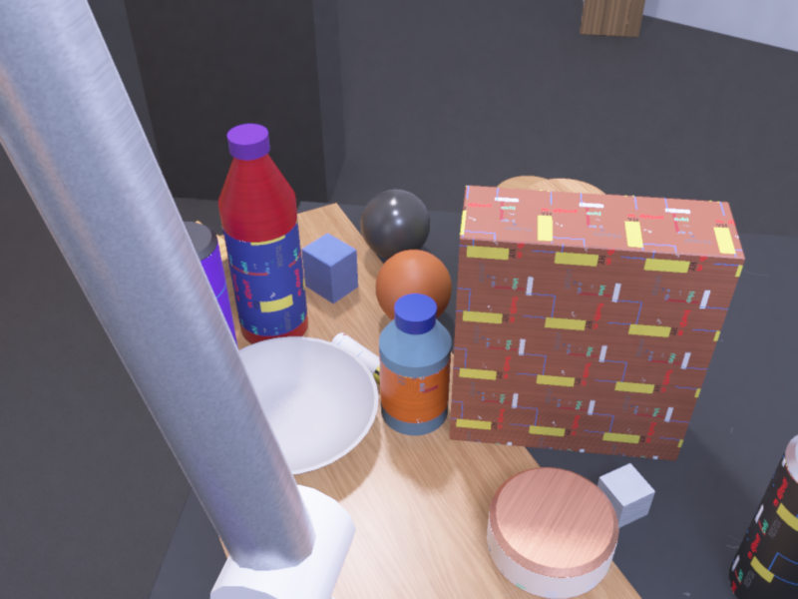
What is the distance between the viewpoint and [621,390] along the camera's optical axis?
586mm

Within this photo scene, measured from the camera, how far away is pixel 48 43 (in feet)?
0.805

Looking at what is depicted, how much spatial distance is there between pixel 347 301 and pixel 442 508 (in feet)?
0.778

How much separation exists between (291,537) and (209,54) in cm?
168.3

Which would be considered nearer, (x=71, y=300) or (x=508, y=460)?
(x=508, y=460)

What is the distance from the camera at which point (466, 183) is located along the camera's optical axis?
222.0cm

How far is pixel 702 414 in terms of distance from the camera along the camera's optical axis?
0.664m

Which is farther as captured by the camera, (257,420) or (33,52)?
(257,420)

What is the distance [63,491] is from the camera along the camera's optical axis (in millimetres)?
1486

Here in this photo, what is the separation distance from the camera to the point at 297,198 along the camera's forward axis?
2.124 metres

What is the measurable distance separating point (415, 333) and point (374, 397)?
0.077 meters

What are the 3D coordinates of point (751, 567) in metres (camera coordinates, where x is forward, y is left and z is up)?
(0.518, -0.219, -0.166)

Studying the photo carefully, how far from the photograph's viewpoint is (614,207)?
21.25 inches

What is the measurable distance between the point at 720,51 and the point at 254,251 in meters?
2.593

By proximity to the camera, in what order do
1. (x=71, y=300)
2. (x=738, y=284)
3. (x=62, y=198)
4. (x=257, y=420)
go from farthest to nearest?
(x=71, y=300)
(x=738, y=284)
(x=257, y=420)
(x=62, y=198)

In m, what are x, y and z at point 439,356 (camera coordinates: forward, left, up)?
(0.603, -0.029, -0.041)

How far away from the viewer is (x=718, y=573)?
0.560 metres
